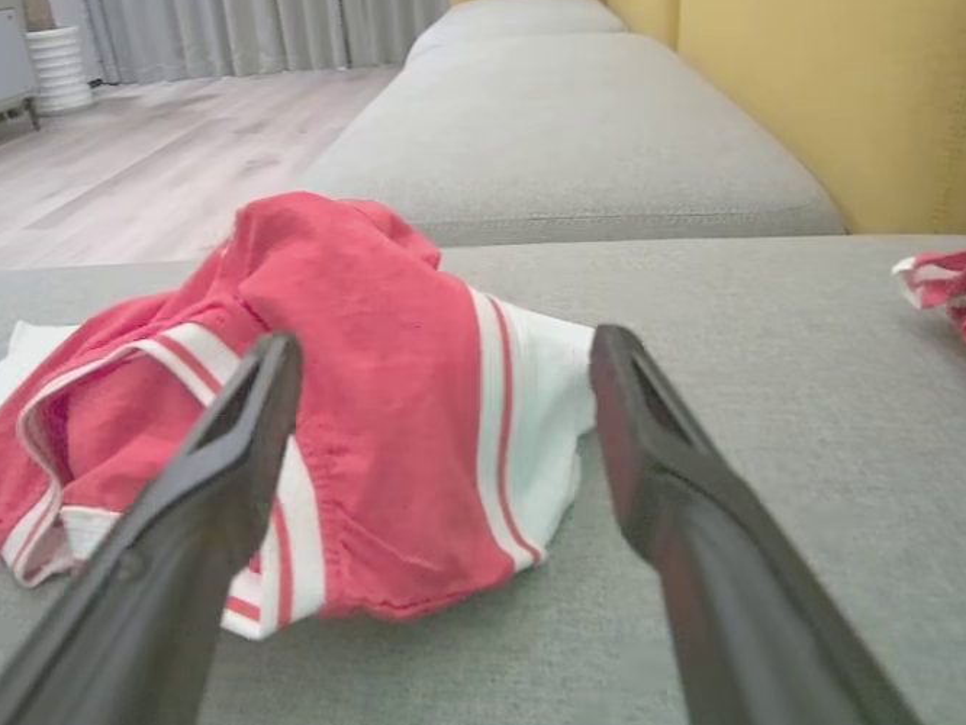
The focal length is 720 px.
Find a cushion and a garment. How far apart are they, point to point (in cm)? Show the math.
Cushion: pixel (534, 139), depth ≈ 76.7 cm
Garment: pixel (444, 415), depth ≈ 22.1 cm
Difference in the image plane ≈ 22.8 cm
Depth difference = 76.7 - 22.1 = 54.6 cm
Total distance = sqrt(difference in the image plane^2 + depth difference^2) = sqrt(22.8^2 + 54.6^2) = 59.2 cm
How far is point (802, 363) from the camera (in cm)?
32.2
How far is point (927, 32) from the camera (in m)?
0.559
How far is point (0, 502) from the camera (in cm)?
26.7
